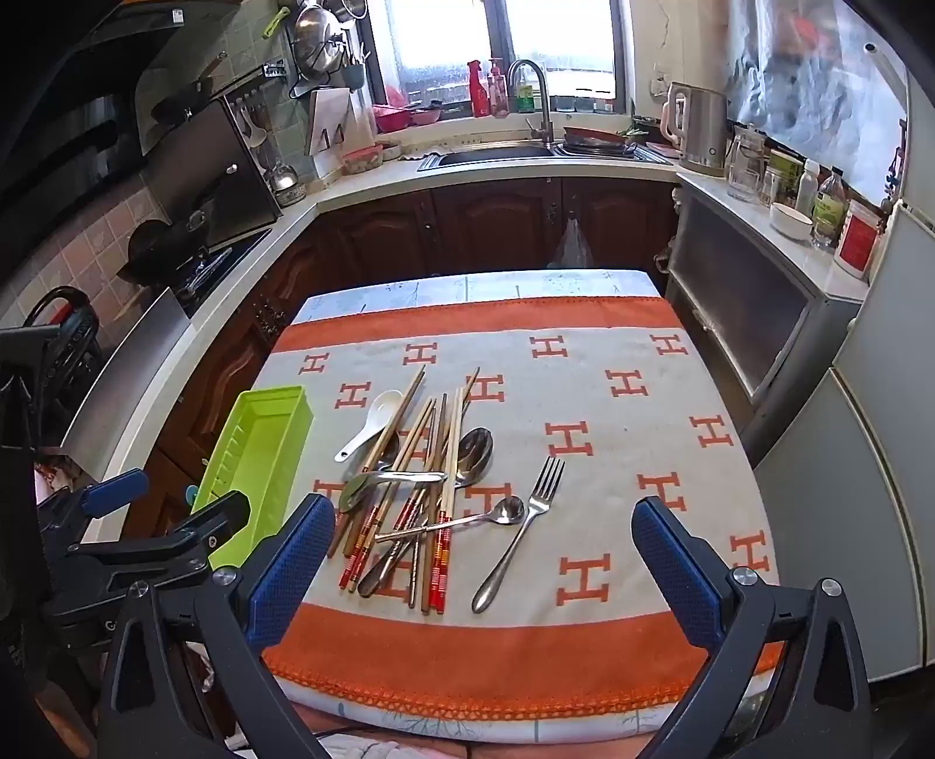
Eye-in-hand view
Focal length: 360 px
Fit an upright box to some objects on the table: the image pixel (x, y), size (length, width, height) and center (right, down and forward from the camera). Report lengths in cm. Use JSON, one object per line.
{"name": "white ceramic spoon", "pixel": [384, 406], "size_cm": [11.3, 2.9, 2.1], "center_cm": [-11.6, 5.4, 41.1]}

